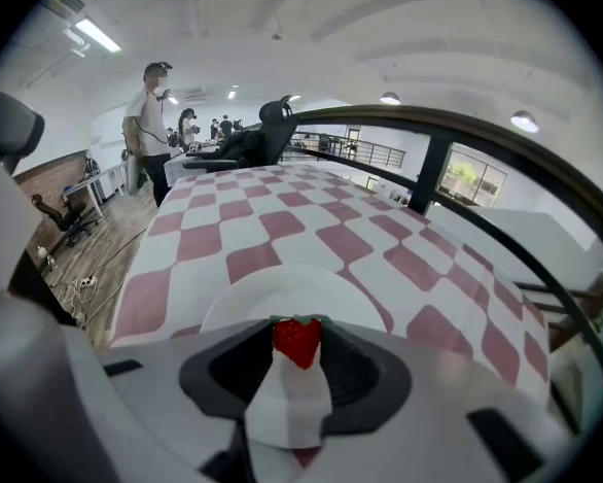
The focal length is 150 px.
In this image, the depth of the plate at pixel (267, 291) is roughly 14.0 centimetres.
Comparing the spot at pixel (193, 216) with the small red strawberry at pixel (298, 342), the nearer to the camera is the small red strawberry at pixel (298, 342).
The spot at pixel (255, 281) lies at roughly 14.5 centimetres from the camera.
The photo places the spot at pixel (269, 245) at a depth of 20.4 centimetres.
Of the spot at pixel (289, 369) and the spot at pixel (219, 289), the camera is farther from the spot at pixel (219, 289).
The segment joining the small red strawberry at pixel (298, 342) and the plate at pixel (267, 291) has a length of 5.9 centimetres.
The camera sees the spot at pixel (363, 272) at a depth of 17.6 centimetres.
